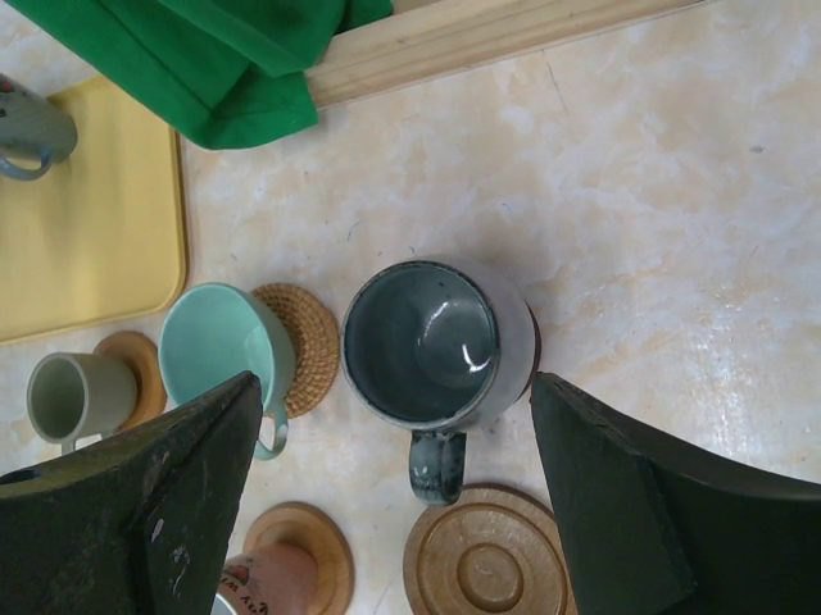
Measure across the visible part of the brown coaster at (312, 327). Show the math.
True size ≈ 8.6 cm
Opposite edges: (288, 284), (321, 399)
Size in the image = √((321 − 288)² + (399 − 284)²) = 120 px
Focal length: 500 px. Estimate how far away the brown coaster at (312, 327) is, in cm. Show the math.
Distance from the camera = focal length × true size / size in the image = 500 × 8.6 / 120 = 35.8 cm
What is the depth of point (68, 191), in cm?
45.8
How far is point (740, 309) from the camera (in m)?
0.271
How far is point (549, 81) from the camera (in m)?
0.314
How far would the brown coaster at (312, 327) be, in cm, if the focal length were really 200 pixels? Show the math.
Distance from the camera = focal length × true size / size in the image = 200 × 8.6 / 120 = 14.3 cm
